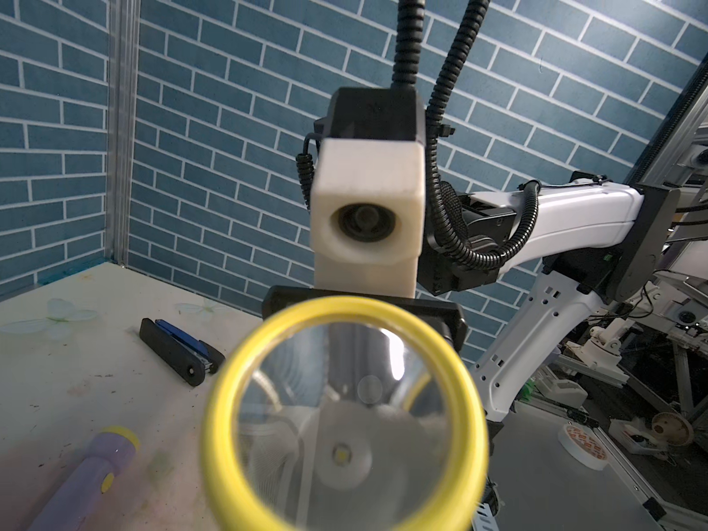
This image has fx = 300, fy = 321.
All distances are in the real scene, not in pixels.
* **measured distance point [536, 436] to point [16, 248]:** 41.9 inches
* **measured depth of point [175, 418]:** 15.4 inches
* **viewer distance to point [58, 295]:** 20.0 inches
